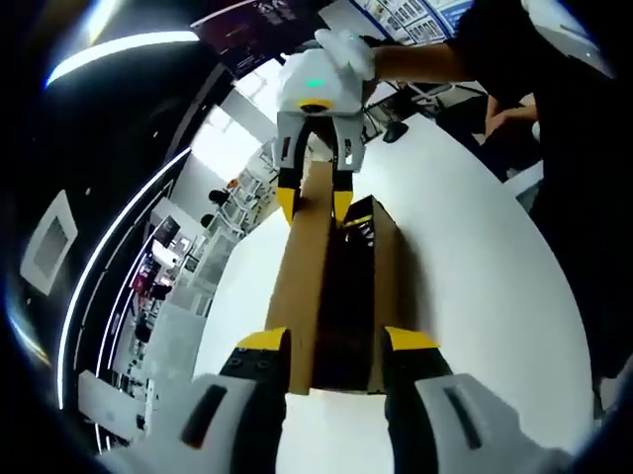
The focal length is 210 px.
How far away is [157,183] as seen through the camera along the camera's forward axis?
3.517 meters

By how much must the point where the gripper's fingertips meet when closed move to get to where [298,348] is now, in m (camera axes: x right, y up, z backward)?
(-0.020, -0.028, -0.012)

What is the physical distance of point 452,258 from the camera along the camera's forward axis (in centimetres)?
27.1

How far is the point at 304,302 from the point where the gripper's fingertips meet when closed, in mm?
40

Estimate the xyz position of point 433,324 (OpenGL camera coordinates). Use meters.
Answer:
(0.139, -0.112, -0.237)

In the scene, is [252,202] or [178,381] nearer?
[178,381]

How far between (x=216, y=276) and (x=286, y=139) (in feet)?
3.800

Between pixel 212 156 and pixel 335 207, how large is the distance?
211.37 inches

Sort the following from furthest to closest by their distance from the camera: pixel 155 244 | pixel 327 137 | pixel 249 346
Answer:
1. pixel 155 244
2. pixel 327 137
3. pixel 249 346

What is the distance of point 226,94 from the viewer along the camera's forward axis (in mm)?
3427

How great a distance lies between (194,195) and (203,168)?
75.9 centimetres

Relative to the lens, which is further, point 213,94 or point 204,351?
point 213,94

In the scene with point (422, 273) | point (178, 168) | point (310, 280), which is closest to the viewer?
point (310, 280)

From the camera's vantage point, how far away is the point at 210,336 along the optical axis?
0.705 m

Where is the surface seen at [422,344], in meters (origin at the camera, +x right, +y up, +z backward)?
(0.044, -0.049, -0.083)

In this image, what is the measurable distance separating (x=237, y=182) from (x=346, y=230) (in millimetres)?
4518

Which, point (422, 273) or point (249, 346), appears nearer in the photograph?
point (249, 346)

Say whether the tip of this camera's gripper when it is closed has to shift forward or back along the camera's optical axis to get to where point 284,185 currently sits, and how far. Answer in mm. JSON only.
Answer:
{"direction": "forward", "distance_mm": 94}

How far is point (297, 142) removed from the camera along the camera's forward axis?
0.200 m

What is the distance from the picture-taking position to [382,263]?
0.912 ft

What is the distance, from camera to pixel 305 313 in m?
0.154

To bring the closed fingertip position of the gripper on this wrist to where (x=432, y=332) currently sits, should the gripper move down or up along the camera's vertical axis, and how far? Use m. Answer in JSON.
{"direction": "down", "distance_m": 0.071}

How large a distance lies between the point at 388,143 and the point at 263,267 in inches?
23.31

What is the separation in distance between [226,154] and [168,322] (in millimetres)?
4670

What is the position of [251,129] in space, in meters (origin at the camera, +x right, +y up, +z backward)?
(-1.796, 2.545, -4.088)

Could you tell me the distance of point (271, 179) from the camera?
4.708m

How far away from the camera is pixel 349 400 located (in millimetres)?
241
